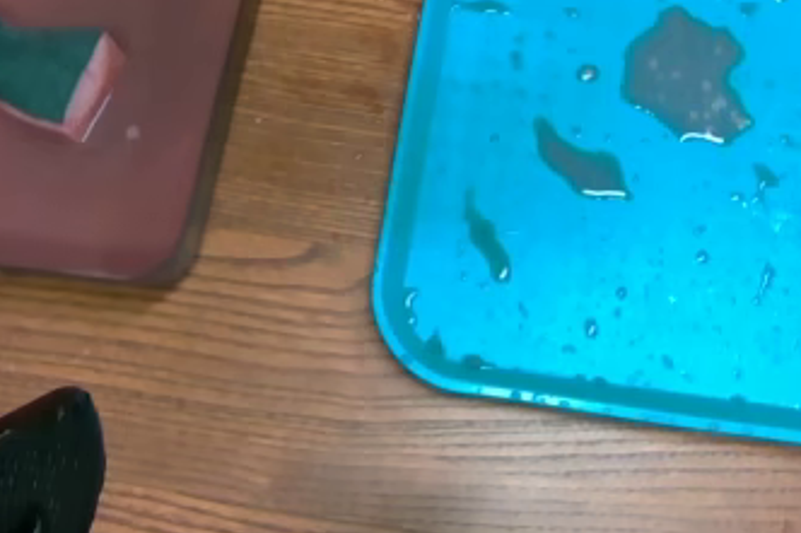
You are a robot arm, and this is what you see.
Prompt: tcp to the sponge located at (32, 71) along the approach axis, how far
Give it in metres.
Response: 0.285 metres

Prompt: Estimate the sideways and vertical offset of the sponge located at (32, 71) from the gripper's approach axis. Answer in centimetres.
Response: 21.7 centimetres left and 5.8 centimetres down

